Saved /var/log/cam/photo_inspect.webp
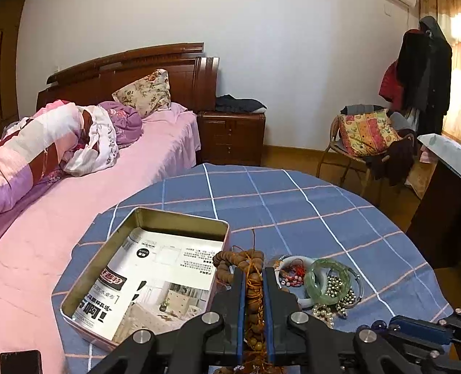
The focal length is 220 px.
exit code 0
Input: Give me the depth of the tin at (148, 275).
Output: Approx. 0.258 m
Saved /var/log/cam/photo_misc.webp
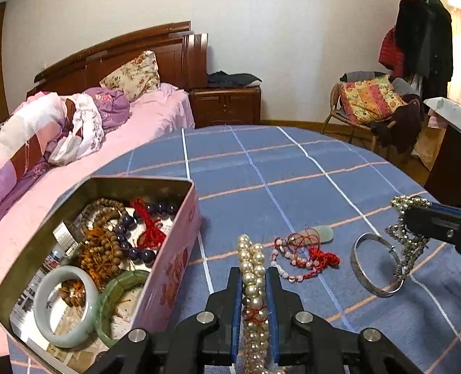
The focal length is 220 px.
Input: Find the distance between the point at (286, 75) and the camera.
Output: Approx. 1.822 m
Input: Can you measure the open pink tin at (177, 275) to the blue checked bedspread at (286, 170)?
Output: Approx. 0.206 m
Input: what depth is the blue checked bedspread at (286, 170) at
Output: Approx. 0.303 m
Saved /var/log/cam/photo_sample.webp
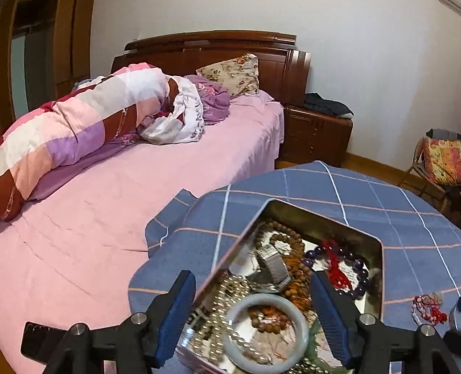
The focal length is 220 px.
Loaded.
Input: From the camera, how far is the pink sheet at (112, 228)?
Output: Approx. 0.463 m
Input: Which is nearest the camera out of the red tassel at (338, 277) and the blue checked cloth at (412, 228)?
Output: The red tassel
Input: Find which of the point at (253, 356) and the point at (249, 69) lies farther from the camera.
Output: The point at (249, 69)
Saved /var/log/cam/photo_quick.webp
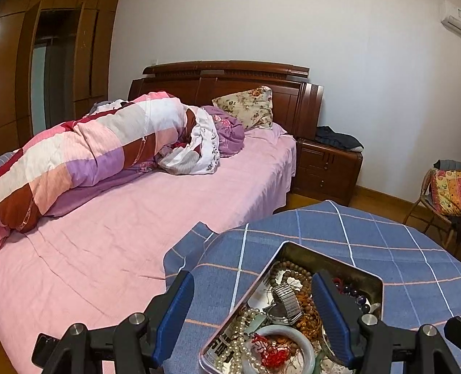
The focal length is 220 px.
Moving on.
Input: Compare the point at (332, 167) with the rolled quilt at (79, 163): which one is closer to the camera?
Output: The rolled quilt at (79, 163)
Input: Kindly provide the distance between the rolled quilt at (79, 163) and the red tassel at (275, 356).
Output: Approx. 0.777 m
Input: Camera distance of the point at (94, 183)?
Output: Approx. 0.701 m
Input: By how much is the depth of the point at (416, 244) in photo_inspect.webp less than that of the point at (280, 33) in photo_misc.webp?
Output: 0.585 m
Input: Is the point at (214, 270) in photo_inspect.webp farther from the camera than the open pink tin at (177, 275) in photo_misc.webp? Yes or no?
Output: Yes
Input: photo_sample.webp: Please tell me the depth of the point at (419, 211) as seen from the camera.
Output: Approx. 0.324 m
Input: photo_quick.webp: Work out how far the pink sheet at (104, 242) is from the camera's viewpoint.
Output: Approx. 0.514 m
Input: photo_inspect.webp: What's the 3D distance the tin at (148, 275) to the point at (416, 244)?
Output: Approx. 1.488 m
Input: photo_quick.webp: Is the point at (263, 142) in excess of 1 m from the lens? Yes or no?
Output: Yes
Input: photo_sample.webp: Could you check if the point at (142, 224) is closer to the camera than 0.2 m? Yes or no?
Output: No
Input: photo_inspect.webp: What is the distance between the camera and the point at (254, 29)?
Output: Approx. 1.635 m
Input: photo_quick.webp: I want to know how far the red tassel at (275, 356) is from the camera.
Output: Approx. 0.156 m
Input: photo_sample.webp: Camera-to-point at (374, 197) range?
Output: Approx. 0.352 m
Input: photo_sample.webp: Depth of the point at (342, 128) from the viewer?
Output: Approx. 1.474 m
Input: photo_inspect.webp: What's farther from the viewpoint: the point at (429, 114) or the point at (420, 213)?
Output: The point at (429, 114)
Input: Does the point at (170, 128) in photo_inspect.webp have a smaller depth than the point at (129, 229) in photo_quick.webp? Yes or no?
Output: No
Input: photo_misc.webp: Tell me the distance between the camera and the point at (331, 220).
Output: Approx. 0.222 m
